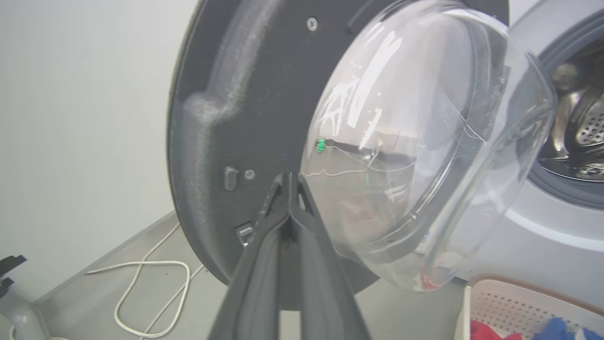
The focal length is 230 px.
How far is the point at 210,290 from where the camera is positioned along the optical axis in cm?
66.5

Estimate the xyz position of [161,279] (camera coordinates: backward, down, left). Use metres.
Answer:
(-0.719, 0.365, 0.441)

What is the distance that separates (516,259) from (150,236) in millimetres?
1145

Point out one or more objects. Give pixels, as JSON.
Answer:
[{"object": "pale wall", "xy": [85, 117]}, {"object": "white cable", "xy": [141, 293]}]

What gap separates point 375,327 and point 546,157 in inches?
19.89

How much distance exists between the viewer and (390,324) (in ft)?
1.78

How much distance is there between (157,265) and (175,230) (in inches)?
6.13

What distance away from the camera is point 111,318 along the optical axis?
2.044 ft

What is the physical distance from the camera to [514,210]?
0.46 metres

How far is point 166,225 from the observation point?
93.8cm

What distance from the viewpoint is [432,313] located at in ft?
1.79

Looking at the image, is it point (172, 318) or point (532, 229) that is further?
point (172, 318)

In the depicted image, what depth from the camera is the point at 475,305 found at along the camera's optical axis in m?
0.47

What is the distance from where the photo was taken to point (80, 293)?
0.70 metres

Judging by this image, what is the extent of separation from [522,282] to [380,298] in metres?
0.31

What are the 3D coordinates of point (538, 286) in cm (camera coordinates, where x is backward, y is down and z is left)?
(-43.4, 24.6, -48.0)
